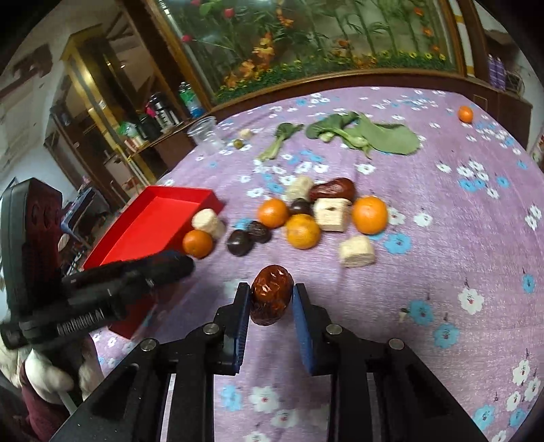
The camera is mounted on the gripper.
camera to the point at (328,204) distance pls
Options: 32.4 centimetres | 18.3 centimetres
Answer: 18.3 centimetres
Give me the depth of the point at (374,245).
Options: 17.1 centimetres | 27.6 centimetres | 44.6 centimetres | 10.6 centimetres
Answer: 17.1 centimetres
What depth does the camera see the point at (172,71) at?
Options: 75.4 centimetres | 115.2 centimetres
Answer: 115.2 centimetres
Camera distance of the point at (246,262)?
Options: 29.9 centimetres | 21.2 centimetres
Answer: 21.2 centimetres
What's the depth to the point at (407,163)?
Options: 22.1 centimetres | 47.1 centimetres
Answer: 22.1 centimetres
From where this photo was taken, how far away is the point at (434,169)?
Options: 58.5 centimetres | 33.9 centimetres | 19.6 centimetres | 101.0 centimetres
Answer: 19.6 centimetres
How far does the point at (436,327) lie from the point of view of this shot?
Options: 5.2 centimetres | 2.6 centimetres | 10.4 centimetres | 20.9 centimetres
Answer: 10.4 centimetres
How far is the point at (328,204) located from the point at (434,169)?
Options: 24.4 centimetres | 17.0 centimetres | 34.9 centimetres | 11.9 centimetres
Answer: 17.0 centimetres
